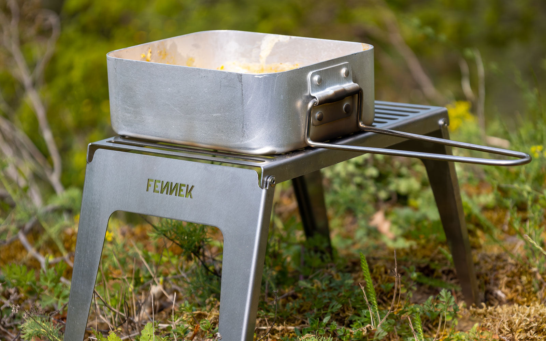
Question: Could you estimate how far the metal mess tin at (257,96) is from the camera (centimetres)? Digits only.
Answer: 48.3

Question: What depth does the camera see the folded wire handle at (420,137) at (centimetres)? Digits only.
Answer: 51.1

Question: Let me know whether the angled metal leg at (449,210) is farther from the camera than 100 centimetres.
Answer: No.

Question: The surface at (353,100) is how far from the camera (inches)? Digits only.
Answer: 20.8

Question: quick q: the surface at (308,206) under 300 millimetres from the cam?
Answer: No.

